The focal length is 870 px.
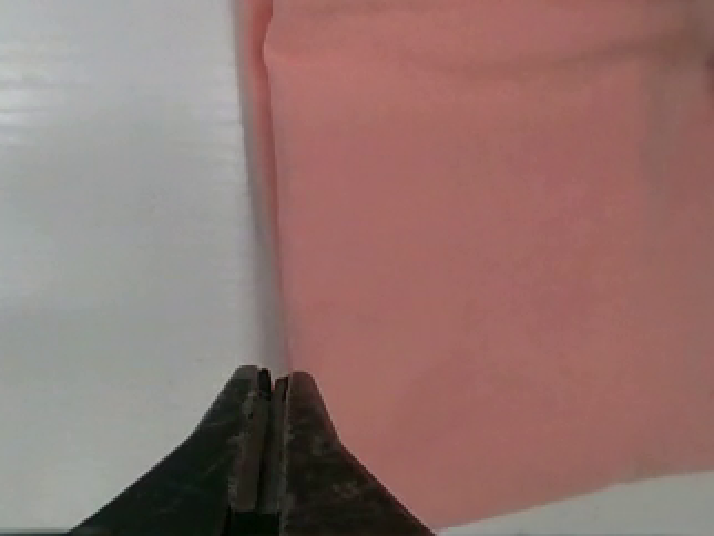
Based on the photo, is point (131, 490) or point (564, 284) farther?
point (564, 284)

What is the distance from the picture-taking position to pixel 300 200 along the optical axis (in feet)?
0.83

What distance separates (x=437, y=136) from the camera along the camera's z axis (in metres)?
0.27

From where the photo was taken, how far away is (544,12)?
269 millimetres

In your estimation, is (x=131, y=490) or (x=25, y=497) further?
(x=25, y=497)

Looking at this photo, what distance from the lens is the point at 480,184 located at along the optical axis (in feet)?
0.89

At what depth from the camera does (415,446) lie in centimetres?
27.3

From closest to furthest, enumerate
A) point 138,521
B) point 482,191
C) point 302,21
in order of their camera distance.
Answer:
point 138,521, point 302,21, point 482,191

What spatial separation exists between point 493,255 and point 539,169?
0.03 metres

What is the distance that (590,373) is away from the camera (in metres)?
0.29

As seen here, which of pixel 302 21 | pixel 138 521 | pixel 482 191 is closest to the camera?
pixel 138 521

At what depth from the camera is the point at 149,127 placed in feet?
0.82

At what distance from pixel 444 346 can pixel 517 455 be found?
0.05 m

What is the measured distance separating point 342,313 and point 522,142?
7.7 cm

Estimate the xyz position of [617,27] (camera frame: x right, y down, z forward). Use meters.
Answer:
(0.082, -0.075, 0.278)

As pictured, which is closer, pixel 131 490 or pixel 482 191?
pixel 131 490

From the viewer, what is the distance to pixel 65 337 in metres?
0.25

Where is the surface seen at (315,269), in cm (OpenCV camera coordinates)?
(-1.2, 0.0, 25.8)

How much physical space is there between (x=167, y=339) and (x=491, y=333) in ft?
0.33

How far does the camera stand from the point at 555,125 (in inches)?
10.88

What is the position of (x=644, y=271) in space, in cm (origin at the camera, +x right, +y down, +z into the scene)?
(9.5, 0.1, 29.3)

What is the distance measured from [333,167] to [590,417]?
122 mm

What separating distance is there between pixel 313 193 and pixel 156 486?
0.555ft
